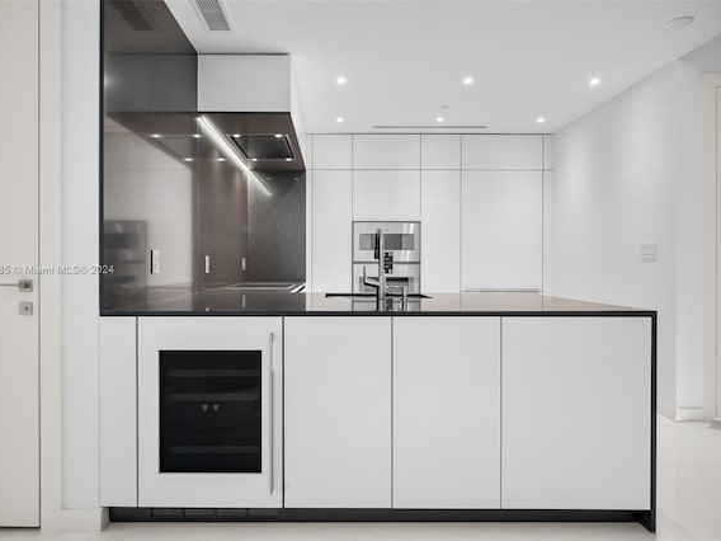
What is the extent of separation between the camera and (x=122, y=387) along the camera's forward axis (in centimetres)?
192

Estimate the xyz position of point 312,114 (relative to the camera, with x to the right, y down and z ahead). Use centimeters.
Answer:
(-45, -147, 472)

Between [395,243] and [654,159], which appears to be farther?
[395,243]

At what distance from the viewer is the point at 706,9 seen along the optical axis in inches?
111

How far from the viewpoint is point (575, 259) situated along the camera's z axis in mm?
5035

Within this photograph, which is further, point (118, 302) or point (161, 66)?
point (161, 66)

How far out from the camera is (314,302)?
90.5 inches

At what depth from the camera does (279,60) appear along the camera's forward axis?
10.8ft

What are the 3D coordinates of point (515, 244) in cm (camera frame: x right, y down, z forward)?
(172, -29, 555)

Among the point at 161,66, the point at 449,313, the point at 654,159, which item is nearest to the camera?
the point at 449,313

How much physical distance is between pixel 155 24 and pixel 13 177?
1093mm

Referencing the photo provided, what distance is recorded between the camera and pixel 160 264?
2.65 metres

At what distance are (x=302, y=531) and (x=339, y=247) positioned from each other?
3.76 metres

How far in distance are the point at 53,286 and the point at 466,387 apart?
1.65 metres

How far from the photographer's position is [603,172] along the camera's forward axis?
14.8ft

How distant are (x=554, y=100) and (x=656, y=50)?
1.09 meters

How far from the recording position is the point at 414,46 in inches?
126

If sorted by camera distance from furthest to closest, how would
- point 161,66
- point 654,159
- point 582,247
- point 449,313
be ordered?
point 582,247
point 654,159
point 161,66
point 449,313

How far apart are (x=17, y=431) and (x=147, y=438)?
20.1 inches

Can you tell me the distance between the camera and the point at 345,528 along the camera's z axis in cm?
196

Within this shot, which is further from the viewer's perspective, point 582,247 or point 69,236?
point 582,247

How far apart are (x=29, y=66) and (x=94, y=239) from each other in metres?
0.71

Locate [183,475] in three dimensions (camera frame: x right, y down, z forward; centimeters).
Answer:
(-68, 79, 191)
